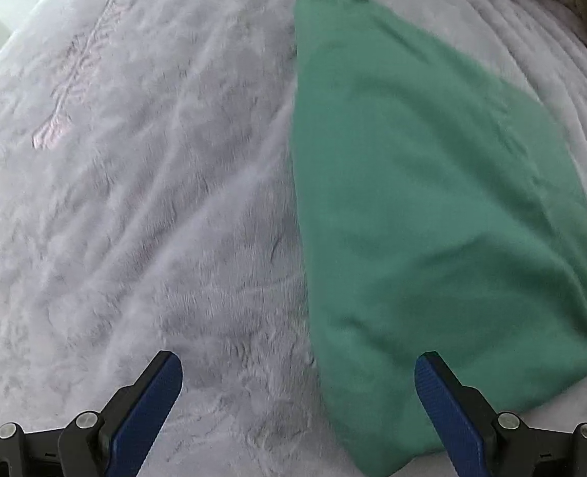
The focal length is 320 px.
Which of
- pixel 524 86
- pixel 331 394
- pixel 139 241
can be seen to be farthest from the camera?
pixel 524 86

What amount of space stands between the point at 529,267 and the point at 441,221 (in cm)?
7.8

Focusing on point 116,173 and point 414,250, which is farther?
point 116,173

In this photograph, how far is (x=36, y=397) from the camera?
0.16 meters

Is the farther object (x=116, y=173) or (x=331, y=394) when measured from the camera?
(x=116, y=173)

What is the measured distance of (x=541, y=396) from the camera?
0.14 m

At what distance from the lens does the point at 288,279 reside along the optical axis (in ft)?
0.64

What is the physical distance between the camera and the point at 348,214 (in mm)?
159

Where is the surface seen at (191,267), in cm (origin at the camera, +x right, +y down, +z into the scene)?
(-6.5, 1.8, 19.4)

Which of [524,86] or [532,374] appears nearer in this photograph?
[532,374]

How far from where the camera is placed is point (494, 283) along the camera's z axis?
158 millimetres

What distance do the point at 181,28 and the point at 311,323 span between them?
31.3 cm

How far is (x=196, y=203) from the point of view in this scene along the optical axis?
0.688 ft

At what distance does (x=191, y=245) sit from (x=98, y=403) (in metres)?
0.13

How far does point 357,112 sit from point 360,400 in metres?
0.16

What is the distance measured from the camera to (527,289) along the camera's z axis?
0.16 meters

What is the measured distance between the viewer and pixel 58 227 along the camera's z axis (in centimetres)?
20.5

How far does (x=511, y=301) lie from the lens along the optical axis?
0.521 feet

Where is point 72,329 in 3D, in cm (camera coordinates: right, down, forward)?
(-16.0, 6.2, 18.2)

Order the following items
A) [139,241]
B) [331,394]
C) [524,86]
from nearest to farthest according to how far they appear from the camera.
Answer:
[331,394] → [139,241] → [524,86]

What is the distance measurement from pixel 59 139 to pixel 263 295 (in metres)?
0.24

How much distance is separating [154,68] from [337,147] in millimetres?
206

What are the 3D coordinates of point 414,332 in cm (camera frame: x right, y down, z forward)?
(6.0, 4.6, 14.5)
